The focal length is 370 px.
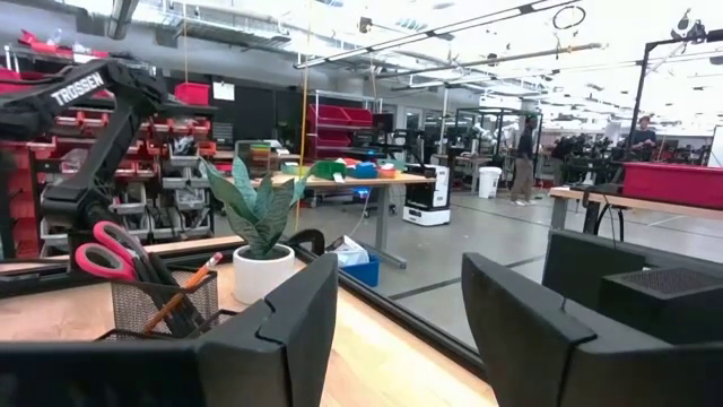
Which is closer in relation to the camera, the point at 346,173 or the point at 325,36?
the point at 346,173

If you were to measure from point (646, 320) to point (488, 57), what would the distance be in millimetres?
5048

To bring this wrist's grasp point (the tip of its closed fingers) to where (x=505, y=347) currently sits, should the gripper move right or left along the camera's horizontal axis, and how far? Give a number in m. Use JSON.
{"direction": "right", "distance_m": 0.021}

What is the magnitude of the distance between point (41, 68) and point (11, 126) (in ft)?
10.932

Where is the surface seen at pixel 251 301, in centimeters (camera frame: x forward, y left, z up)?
(57.1, 17.5, -15.0)

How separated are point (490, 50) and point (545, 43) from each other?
768 millimetres

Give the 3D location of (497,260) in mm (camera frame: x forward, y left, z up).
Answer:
(3471, -1282, -525)

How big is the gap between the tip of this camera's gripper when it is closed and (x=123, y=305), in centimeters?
42.0

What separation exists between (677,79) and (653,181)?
3.737 meters

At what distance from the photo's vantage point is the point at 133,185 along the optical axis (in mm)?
2059

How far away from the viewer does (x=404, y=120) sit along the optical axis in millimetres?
5594

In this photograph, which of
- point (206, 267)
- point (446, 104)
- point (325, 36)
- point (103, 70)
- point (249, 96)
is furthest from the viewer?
point (446, 104)

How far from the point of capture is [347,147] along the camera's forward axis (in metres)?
4.891

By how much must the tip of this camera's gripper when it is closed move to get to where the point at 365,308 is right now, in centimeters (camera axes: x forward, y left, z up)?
(47.4, 0.6, -14.5)

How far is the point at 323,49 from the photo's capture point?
5369mm

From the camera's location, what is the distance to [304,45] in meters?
5.221

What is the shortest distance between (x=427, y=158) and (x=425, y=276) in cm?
219.0

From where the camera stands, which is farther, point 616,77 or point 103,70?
point 616,77

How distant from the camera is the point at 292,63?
5.289m

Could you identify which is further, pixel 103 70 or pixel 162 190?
pixel 162 190

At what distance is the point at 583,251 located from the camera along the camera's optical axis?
2101mm

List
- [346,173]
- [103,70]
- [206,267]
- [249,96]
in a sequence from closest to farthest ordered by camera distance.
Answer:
1. [206,267]
2. [103,70]
3. [346,173]
4. [249,96]

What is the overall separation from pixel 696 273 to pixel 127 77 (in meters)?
2.276

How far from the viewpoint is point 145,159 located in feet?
6.680

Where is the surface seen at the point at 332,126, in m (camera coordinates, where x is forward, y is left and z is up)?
(4.841, 0.400, 1.048)

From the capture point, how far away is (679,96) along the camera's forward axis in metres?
4.350

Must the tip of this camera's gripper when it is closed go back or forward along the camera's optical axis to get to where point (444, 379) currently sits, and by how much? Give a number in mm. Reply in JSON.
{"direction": "forward", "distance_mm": 311}
